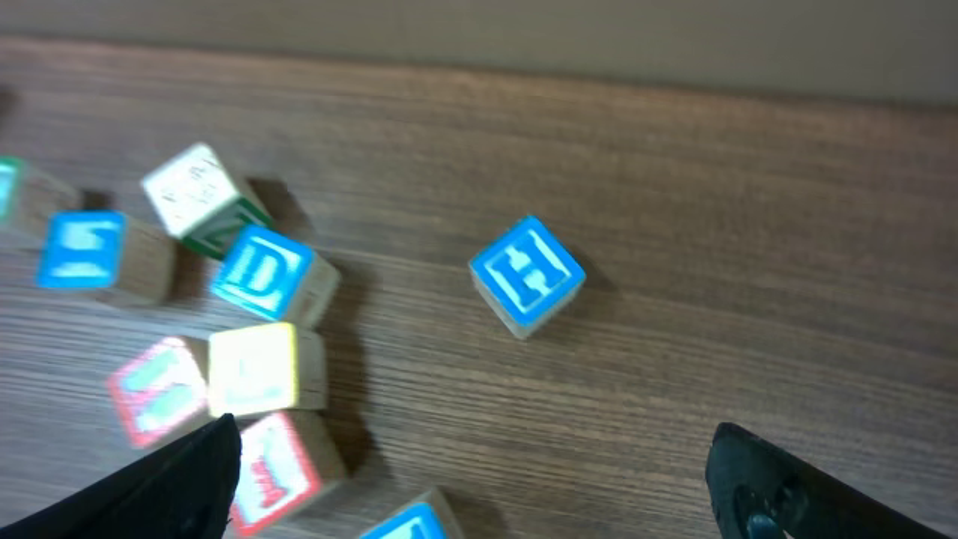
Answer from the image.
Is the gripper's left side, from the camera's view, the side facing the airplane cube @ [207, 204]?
yes
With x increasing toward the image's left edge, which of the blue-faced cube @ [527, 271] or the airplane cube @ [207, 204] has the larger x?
the airplane cube
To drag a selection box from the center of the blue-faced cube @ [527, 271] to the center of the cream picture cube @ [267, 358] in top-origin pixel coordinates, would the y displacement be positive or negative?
positive
